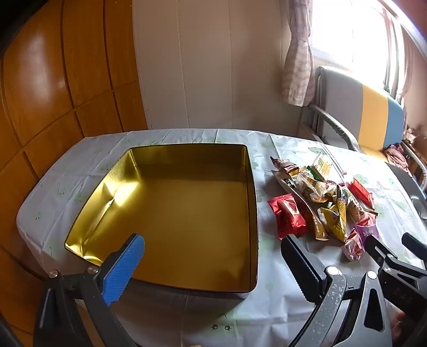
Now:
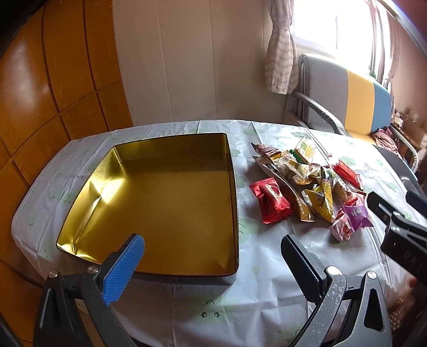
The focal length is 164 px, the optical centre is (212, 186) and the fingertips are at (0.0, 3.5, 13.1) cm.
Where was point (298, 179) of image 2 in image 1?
[315, 197]
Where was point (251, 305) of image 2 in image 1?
[262, 320]
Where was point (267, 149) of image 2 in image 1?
[286, 164]
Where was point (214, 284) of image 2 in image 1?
[228, 298]
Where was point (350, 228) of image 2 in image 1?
[361, 248]
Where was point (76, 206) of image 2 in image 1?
[88, 206]
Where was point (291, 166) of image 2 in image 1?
[309, 183]
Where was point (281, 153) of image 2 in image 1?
[299, 169]
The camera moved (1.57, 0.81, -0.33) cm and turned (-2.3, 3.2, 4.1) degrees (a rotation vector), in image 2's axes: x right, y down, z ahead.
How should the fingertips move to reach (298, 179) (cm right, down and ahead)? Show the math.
In image 1: (315, 197)
Lens distortion: too large to triangulate
Depth ≈ 25.7 cm
Right of the camera ≈ 14.9 cm
Down from the camera ≈ -1.1 cm
From the fingertips = (right, down, depth) - fingertips = (14.9, -1.1, 25.7) - (0.0, 3.5, 13.1) = (14.9, -4.6, 12.6) cm
Would the fingertips close on that exact spot? no
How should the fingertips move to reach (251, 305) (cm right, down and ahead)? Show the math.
In image 1: (262, 320)
Lens distortion: too large to triangulate
Depth ≈ 15.2 cm
Right of the camera ≈ 4.6 cm
Down from the camera ≈ 14.0 cm
From the fingertips = (right, down, depth) - fingertips = (4.6, 14.0, 15.2) - (0.0, 3.5, 13.1) = (4.6, 10.5, 2.1) cm
Would the fingertips close on that exact spot? no
